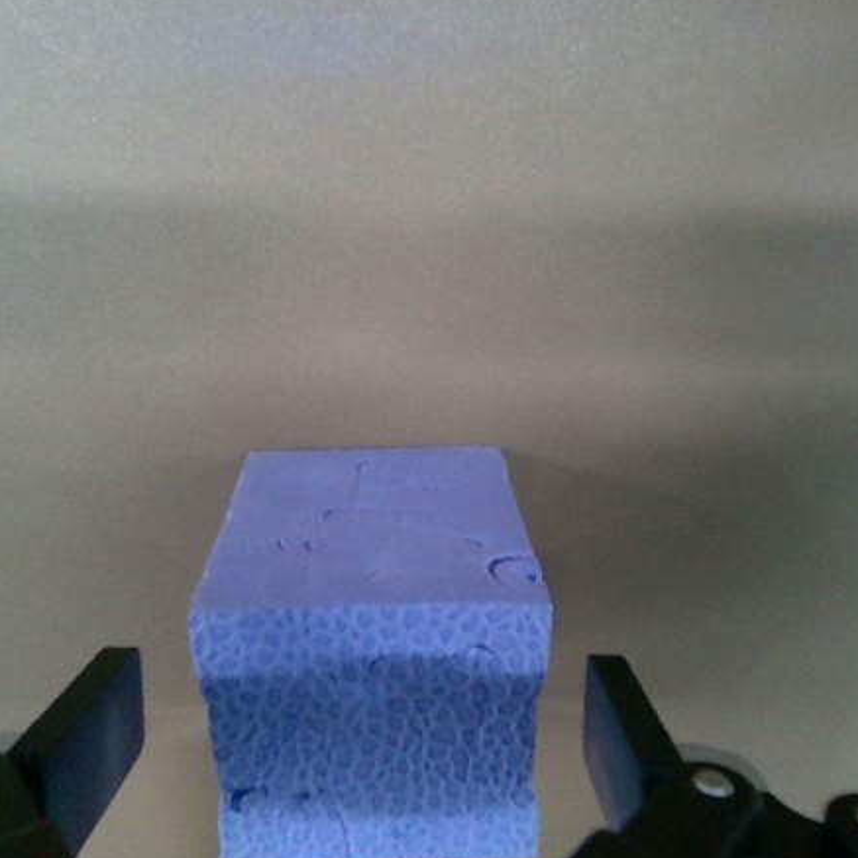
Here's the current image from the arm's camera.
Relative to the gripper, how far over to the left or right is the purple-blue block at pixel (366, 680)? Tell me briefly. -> Close to 3 millimetres to the right.
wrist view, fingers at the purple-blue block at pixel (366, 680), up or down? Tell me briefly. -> Up from the camera's view.
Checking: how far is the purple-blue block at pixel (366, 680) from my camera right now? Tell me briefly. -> Somewhere near 120 millimetres.
